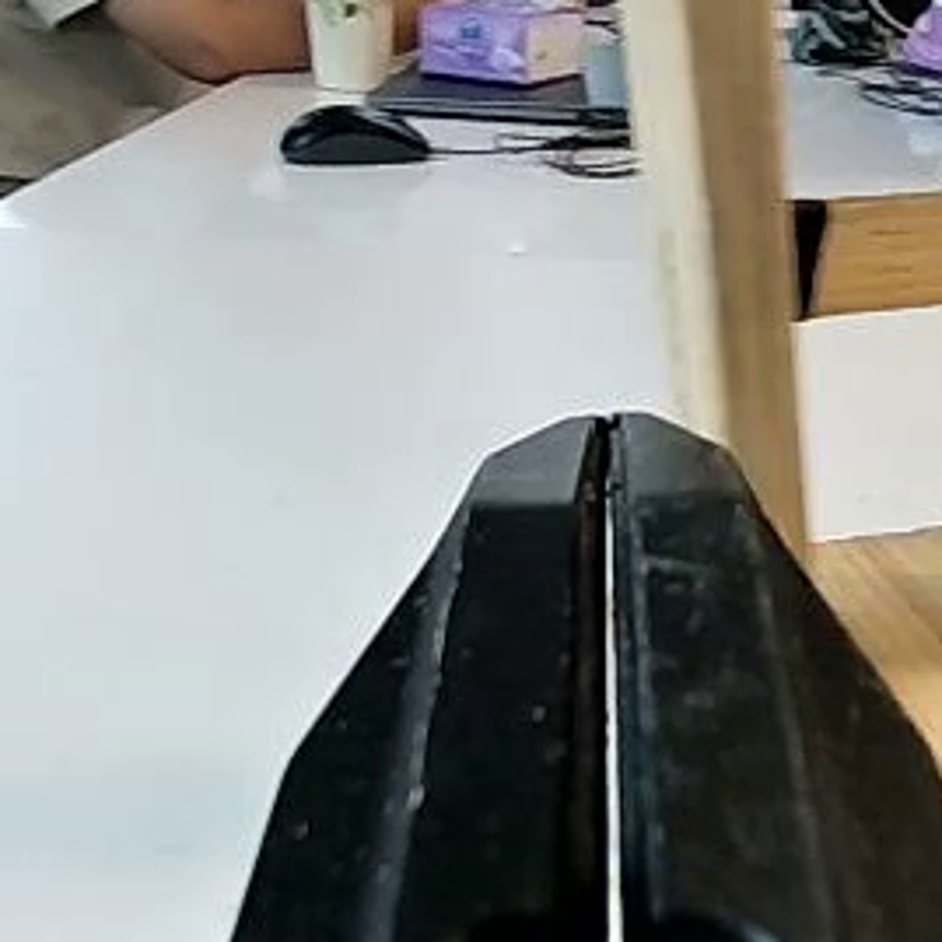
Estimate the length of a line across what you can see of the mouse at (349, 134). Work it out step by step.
Real span ≈ 9.7 cm
Edges: (285, 134), (421, 134)
Span in pixels = 421 - 285 = 136 px
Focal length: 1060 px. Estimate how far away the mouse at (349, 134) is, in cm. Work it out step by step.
Distance from the camera = focal length * real span / span in pixels = 1060 * 9.7 / 136 = 75.6 cm
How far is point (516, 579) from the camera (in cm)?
6.9
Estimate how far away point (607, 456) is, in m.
0.085
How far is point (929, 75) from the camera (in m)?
1.114
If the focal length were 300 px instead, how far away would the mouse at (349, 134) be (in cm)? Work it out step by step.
Distance from the camera = focal length * real span / span in pixels = 300 * 9.7 / 136 = 21.4 cm
